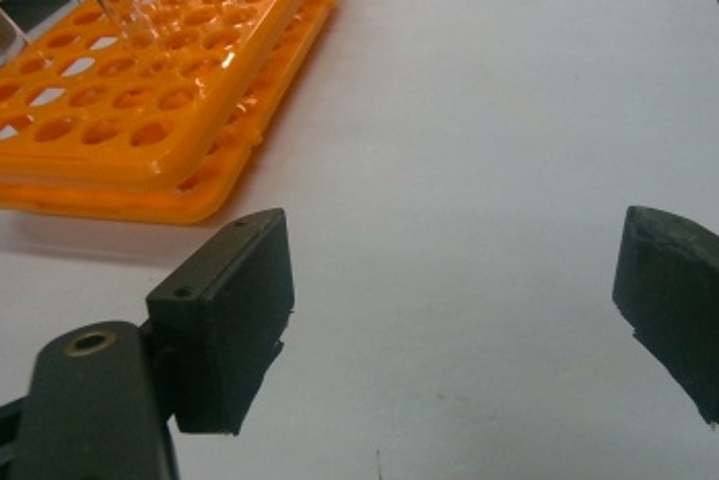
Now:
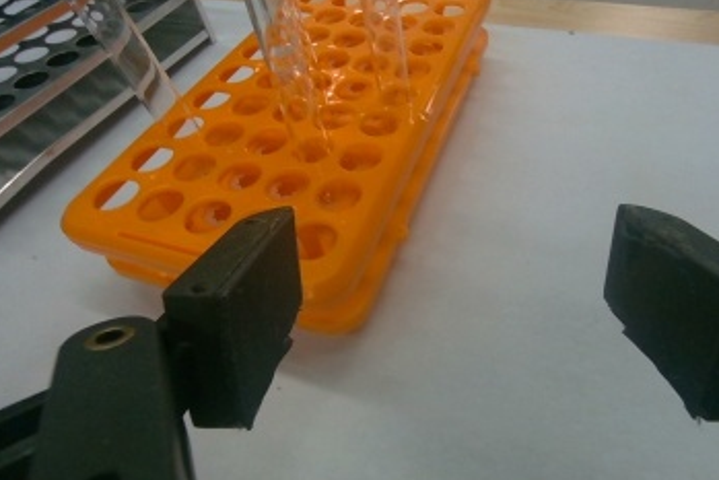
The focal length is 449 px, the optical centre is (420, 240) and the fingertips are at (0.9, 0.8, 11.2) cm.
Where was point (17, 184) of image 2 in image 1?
out of view
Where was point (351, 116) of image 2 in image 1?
[196, 39]
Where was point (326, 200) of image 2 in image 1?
[168, 104]
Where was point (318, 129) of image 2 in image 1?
[163, 51]
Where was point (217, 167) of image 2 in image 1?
[66, 91]
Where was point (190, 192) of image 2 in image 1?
[40, 111]
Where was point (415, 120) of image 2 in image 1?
[253, 33]
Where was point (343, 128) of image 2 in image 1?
[186, 47]
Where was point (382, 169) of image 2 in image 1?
[220, 72]
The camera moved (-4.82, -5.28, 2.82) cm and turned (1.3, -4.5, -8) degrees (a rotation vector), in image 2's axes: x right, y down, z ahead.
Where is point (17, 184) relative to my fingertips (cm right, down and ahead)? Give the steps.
Match in image 1: out of view, so can't triangulate
Depth ≈ 24.0 cm
Right of the camera ≈ -21.8 cm
Down from the camera ≈ -3.0 cm
Offset = (right, down, depth) − fingertips = (-21.8, -3.0, 24.0) − (0.9, 0.8, 11.2) = (-22.7, -3.8, 12.8) cm
If I closed now, would that point be between the fingertips? no
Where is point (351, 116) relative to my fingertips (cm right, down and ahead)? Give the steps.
Match in image 1: (196, 39)
Lens distortion: small
Without the rotation = (196, 39) rotated by (-1.3, 4.5, 8) degrees = (268, 32)
Parallax in y = 32 − 116 = -84 px
Pixels from centre = 32 − 240 = -208 px
Depth = (focal length × move down − pixels from centre × move ahead) ÷ parallax = (449 × (-5.28) − (-208) × 2.82) ÷ (-84) = (-2370.72 − (-586.56)) ÷ (-84) = -1784.16 ÷ (-84) = 21.2 cm
Right of the camera = (x − centre x) × depth ÷ focal length = (351 − 420) × 21.2 ÷ 449 = -3.3 cm
Down from the camera = (y − centre y) × depth ÷ focal length = (116 − 240) × 21.2 ÷ 449 = -5.9 cm
Offset = (right, down, depth) − fingertips = (-3.3, -5.9, 21.2) − (0.9, 0.8, 11.2) = (-4.2, -6.7, 10.0) cm
If I closed now, would that point be between the fingertips? no
